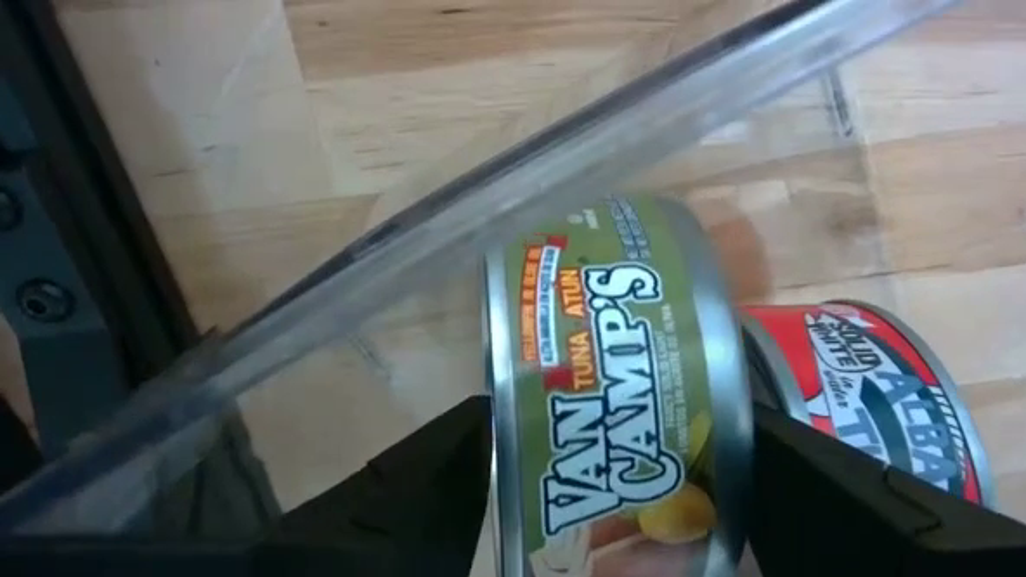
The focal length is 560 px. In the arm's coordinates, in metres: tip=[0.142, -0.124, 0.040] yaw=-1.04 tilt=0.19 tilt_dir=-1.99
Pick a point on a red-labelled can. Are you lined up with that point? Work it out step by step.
Red-labelled can: pixel (867, 390)
Where the gripper would land: (611, 415)
Gap right in the image ~ 0.045 m
Gap up in the image ~ 0.010 m
Image right, in the arm's axes = (cos(yaw), sin(yaw)) = (cos(-1.04), sin(-1.04)) = (0.506, -0.862)
Image up, in the arm's axes = (-sin(yaw), cos(yaw)) = (0.862, 0.506)
Move = gap right * image right + gap up * image up = 0.045 * (0.506, -0.862) + 0.010 * (0.862, 0.506) = (0.031, -0.034) m
Goal = tip + move = (0.142, -0.124) + (0.031, -0.034) = (0.173, -0.158) m
Distance to move = sqrt(0.031**2 + (-0.034)**2) = 0.046 m
Lined up (within 0.02 m)? 0.046 >= 0.02, so no
